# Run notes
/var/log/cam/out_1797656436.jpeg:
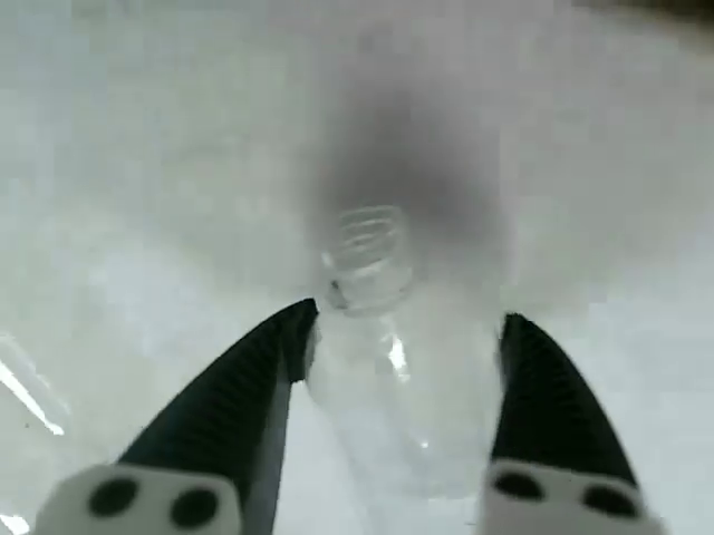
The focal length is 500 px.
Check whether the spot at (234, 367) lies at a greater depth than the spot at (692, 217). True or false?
False.

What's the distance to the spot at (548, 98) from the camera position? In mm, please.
About 129 mm.

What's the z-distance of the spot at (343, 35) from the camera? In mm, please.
About 125 mm.

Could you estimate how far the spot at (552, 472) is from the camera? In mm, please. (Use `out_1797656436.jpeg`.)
About 80 mm.

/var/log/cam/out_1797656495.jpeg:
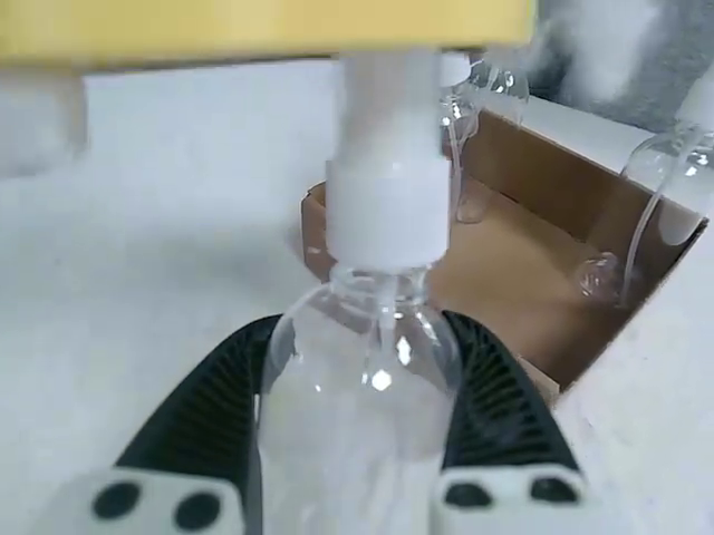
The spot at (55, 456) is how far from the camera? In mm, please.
About 223 mm.

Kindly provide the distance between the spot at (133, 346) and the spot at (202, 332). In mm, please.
About 35 mm.

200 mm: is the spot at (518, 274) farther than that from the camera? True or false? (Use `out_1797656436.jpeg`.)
False.

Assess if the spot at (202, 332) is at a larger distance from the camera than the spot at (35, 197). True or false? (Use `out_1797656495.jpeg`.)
False.

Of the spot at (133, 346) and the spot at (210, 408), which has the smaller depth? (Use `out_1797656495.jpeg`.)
The spot at (210, 408).

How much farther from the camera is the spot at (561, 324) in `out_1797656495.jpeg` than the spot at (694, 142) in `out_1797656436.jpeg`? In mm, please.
178 mm.

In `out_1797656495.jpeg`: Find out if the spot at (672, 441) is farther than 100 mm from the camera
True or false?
True.

